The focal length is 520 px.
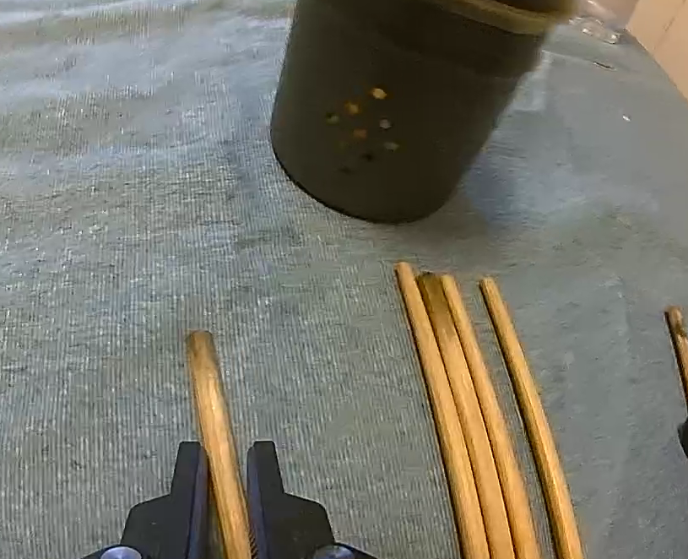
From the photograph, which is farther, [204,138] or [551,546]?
[204,138]

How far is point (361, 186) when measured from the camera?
163 millimetres

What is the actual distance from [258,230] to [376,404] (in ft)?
0.208

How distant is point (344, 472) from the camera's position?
0.411ft

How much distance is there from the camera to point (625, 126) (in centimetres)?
27.8

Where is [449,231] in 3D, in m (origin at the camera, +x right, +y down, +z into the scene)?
(0.038, -0.017, 0.181)

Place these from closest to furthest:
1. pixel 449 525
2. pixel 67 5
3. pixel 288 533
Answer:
pixel 288 533 → pixel 449 525 → pixel 67 5

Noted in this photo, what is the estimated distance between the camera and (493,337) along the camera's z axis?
0.162 metres

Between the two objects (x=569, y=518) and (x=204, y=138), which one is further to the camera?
(x=204, y=138)

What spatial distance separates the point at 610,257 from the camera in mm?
203

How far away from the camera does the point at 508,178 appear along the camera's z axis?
0.683ft

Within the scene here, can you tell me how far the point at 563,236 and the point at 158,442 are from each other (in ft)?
0.556

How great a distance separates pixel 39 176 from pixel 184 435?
10.1 cm

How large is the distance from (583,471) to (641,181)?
0.573 ft

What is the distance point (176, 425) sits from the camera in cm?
12.0

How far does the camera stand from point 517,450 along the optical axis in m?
0.142

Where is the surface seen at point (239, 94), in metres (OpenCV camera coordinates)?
(-0.038, -0.073, 0.193)

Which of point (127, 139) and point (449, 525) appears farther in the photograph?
point (127, 139)

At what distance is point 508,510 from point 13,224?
0.560ft

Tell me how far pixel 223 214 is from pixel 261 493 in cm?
9.3

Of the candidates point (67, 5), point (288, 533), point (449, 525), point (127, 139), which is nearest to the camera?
point (288, 533)

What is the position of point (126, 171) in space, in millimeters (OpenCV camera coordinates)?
(-70, -37, 158)

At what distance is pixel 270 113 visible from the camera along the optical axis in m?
0.190
